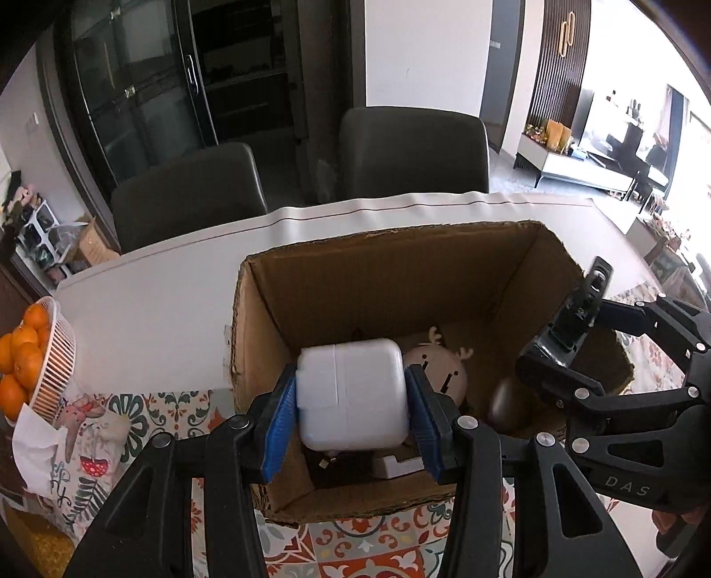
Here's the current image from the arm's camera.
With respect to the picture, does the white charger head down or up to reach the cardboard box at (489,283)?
up
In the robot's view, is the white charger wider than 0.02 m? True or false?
true
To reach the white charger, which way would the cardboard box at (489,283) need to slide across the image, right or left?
left
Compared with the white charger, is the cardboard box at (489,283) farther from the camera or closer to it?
farther
